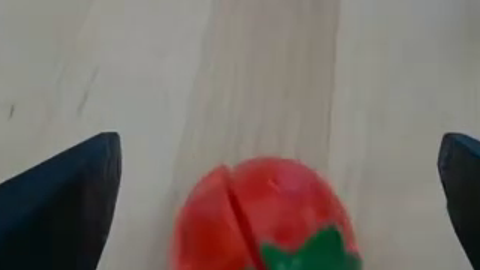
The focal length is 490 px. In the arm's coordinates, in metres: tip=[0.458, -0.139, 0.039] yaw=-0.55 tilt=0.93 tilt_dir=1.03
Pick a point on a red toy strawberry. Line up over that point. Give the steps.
Red toy strawberry: at (264, 260)
Going straight down, the gripper lands at: (267, 171)
Gap right in the image ≈ -0.002 m
Gap up in the image ≈ -0.021 m
Image right, in the arm's axes = (cos(yaw), sin(yaw)) = (cos(-0.55), sin(-0.55)) = (0.853, -0.523)
Image up, in the arm's axes = (-sin(yaw), cos(yaw)) = (0.523, 0.853)
Move = gap right · image right + gap up · image up = -0.002 · (0.853, -0.523) + (-0.021) · (0.523, 0.853) = (-0.013, -0.017) m
Goal = tip + move = (0.458, -0.139) + (-0.013, -0.017) = (0.445, -0.156) m
Distance to move = √((-0.013)² + (-0.017)²) = 0.021 m
Lined up already (within 0.02 m)? 0.021 ≥ 0.02, so no
